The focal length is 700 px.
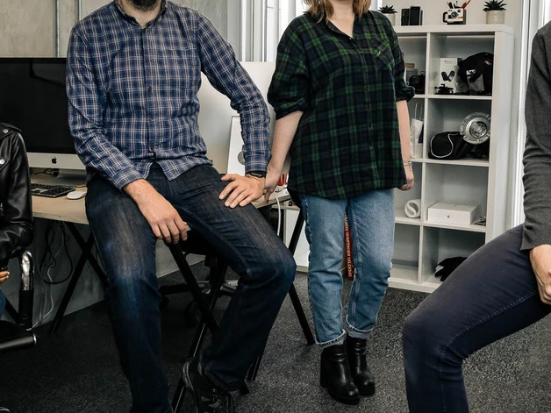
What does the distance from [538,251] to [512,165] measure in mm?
3011

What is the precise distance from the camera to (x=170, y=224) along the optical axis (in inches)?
85.7

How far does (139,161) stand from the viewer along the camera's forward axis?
2353 millimetres

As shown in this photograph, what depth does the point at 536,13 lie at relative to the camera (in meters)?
4.27

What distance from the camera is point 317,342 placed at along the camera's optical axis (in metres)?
3.00

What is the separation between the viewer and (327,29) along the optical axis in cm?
257

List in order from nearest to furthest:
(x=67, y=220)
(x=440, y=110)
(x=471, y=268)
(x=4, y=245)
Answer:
(x=471, y=268) < (x=4, y=245) < (x=67, y=220) < (x=440, y=110)

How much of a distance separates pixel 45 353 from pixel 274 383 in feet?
3.48

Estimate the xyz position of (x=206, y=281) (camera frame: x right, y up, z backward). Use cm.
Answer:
(-41, -44, -413)

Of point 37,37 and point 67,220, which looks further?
point 37,37

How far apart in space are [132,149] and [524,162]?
1.24 metres

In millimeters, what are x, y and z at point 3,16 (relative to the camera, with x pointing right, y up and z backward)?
(-1261, 880, -3129)

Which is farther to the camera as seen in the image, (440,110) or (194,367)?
(440,110)

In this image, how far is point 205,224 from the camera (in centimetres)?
229

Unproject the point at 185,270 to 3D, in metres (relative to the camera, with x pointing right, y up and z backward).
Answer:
(-0.33, -0.23, -2.56)

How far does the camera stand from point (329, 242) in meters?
2.59

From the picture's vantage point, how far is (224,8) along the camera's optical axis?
4880mm

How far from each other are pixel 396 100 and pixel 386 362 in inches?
45.2

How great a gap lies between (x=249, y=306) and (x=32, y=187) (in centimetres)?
130

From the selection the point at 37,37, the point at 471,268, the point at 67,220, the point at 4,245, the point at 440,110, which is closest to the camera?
the point at 471,268

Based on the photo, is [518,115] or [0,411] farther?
[518,115]

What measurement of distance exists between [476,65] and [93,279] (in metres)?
2.49

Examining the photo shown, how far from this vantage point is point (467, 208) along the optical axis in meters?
4.26
